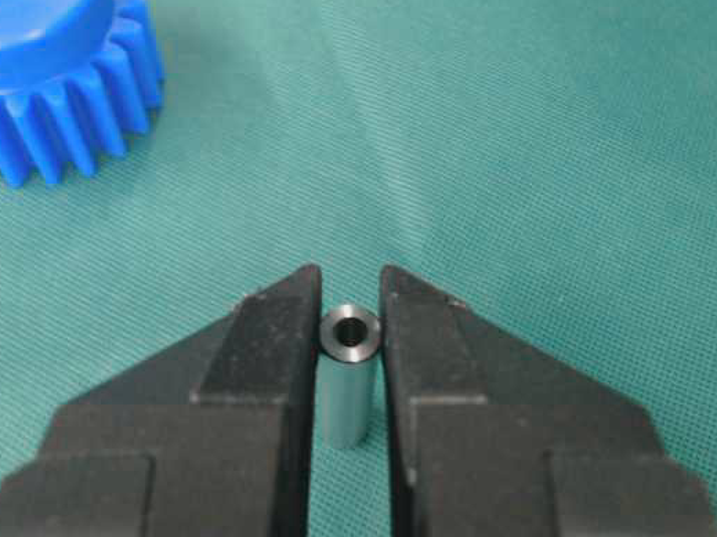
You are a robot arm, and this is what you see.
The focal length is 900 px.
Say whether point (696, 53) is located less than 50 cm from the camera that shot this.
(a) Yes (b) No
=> a
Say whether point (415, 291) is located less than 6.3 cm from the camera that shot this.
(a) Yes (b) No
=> b
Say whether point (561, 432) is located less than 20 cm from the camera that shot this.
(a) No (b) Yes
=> b
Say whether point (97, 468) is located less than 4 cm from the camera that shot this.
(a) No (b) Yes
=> a
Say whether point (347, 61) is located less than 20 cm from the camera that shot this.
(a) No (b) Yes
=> a
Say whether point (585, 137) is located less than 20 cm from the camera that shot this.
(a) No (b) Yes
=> a
